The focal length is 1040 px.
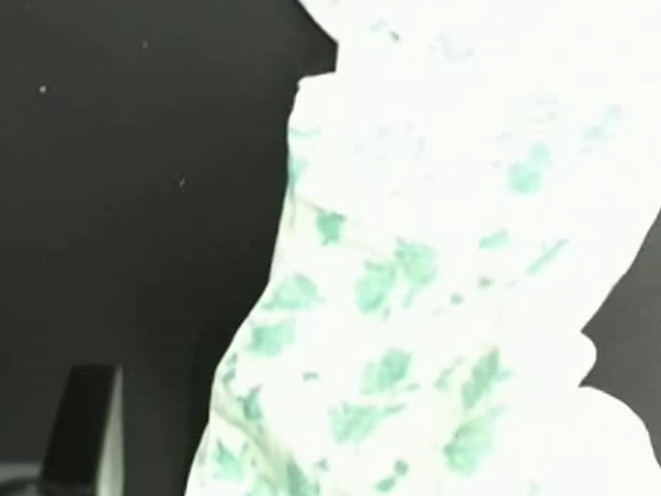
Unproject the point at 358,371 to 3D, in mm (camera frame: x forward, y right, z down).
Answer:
(264, 7, 31)

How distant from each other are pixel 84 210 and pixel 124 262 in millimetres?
19

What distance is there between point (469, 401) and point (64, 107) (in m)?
0.133

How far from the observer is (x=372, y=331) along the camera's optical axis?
26.7 cm

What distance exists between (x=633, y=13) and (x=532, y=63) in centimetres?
2.4

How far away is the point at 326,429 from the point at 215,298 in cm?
5.7

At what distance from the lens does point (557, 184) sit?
9.65 inches

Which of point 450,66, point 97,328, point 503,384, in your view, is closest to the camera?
point 503,384

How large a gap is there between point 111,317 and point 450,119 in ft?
0.363

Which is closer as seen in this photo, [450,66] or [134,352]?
[450,66]

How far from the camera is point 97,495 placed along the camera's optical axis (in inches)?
4.91

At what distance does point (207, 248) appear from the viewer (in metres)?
0.293

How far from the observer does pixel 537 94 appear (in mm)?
256

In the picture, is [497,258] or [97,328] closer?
[497,258]

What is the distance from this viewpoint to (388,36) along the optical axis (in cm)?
27.3

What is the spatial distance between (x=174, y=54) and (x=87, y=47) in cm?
2.3

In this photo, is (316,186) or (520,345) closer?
(520,345)

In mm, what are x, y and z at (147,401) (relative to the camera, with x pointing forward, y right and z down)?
(303, -54, 45)

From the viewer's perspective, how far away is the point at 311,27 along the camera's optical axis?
279mm

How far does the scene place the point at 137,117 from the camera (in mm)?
283

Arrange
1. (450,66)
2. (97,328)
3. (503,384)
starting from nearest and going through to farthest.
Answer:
(503,384), (450,66), (97,328)

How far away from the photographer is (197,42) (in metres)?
0.278

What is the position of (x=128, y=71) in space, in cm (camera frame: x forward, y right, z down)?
(27.9, -5.5, -4.7)
